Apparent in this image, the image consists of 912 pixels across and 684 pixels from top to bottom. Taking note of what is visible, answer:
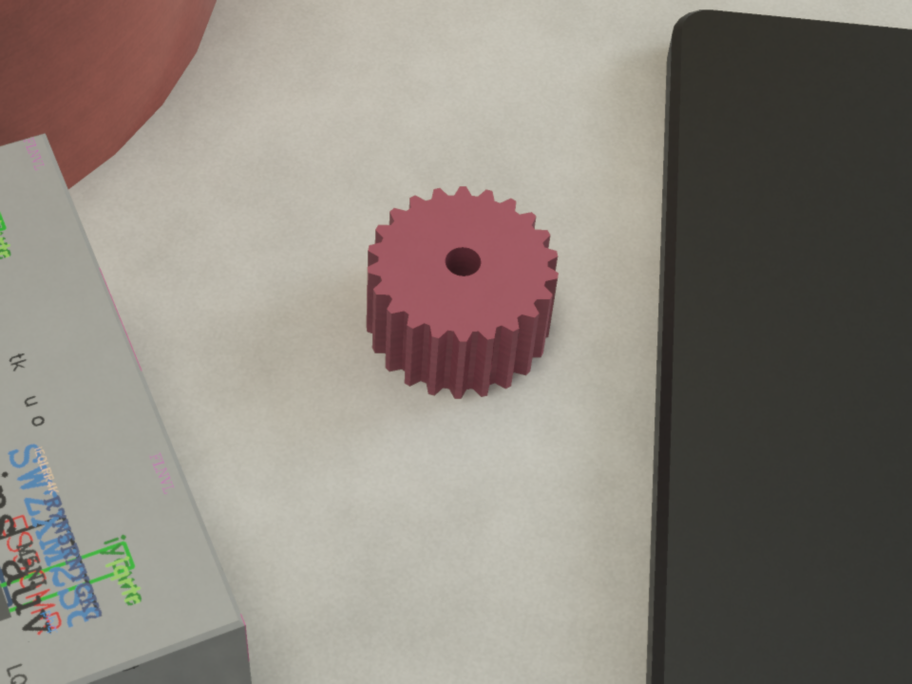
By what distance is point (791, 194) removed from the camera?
39.6 cm

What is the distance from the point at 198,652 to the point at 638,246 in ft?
0.514

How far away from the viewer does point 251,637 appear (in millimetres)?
347

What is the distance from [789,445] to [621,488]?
0.110 feet

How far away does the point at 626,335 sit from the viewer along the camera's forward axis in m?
0.388

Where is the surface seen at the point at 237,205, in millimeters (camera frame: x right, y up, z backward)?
(-46, 29, -402)

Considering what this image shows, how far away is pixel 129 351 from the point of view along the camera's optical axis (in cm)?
30.6

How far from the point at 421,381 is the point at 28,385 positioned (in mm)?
99

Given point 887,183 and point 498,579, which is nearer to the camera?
point 498,579

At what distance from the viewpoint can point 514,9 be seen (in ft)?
1.436

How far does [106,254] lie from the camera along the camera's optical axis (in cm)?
39.4

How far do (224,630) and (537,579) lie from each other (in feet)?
0.298

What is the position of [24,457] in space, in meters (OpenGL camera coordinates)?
(-0.067, -0.018, -0.294)

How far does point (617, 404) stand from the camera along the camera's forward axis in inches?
14.93

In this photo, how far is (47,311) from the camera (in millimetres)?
310

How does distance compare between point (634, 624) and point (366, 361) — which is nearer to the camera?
point (634, 624)

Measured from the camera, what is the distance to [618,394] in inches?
14.98

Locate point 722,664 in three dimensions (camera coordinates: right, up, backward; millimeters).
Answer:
(47, -57, -336)

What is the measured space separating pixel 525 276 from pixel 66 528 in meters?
0.117

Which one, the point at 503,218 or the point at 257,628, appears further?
the point at 503,218

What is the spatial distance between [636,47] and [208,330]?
12.2 cm
